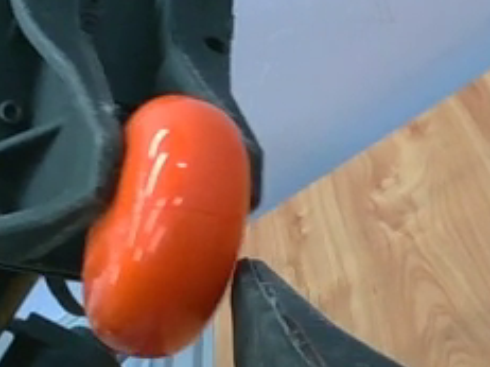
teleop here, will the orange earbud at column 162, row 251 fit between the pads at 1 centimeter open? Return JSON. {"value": false}
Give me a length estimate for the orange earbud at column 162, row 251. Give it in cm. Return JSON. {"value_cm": 4.5}
